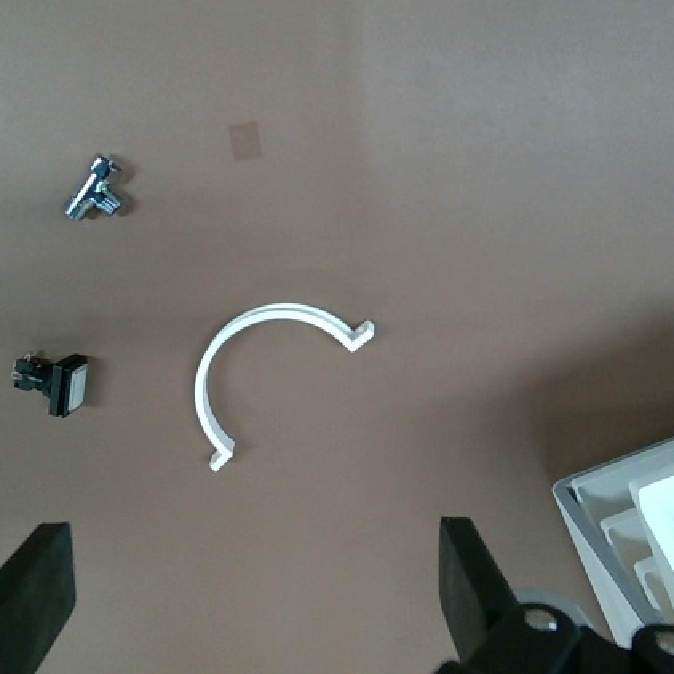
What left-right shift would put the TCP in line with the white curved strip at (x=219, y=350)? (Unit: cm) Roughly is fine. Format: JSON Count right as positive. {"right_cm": -6}
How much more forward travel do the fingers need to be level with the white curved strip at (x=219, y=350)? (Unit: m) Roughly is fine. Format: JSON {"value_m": 0.40}
